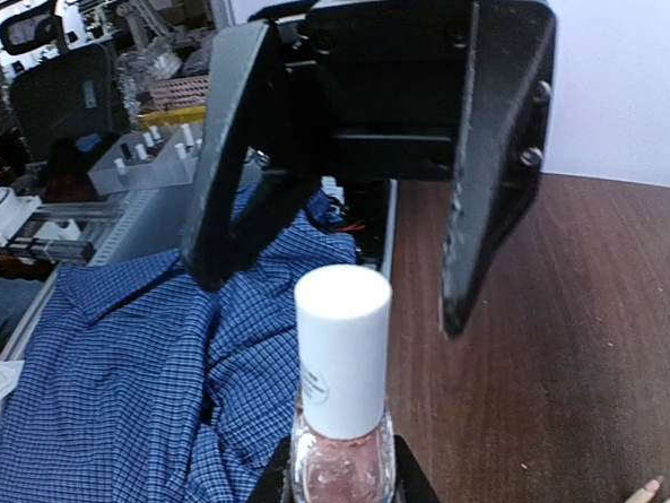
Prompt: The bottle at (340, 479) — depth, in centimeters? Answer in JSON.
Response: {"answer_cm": 6.2}

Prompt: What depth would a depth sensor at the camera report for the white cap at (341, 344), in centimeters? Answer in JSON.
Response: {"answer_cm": 5.6}

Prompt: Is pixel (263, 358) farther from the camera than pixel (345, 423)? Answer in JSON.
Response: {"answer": true}

